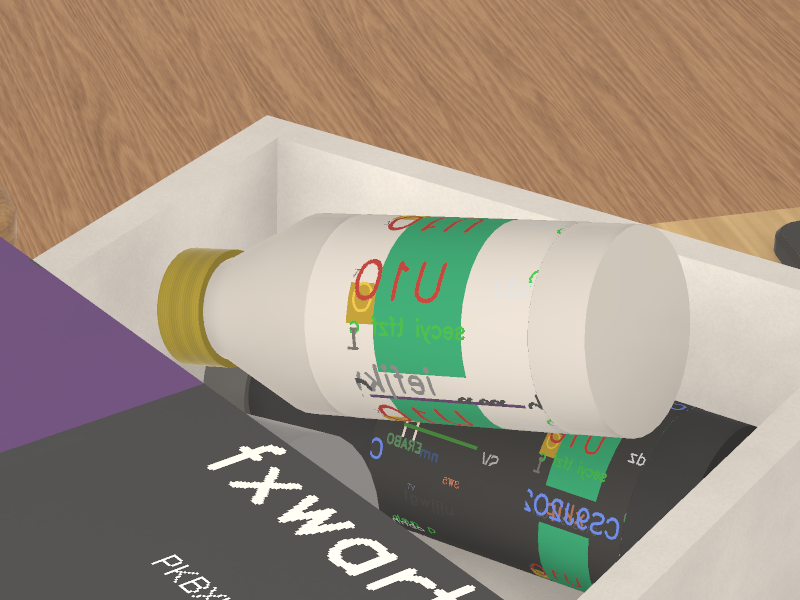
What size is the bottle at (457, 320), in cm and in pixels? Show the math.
Physical span ≈ 13.6 cm
Opposite edges: (157, 304), (689, 334)
Span in the image = sqrt((689 - 157)^2 + (334 - 304)^2) = 533 px
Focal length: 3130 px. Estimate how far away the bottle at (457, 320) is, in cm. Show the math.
Depth = focal length * physical span / span in the image = 3130 * 13.6 / 533 = 79.9 cm
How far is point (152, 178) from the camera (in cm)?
298.1
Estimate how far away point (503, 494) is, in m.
0.772
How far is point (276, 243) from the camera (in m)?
0.764
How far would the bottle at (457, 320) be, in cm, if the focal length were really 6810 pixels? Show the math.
Depth = focal length * physical span / span in the image = 6810 * 13.6 / 533 = 173.8 cm
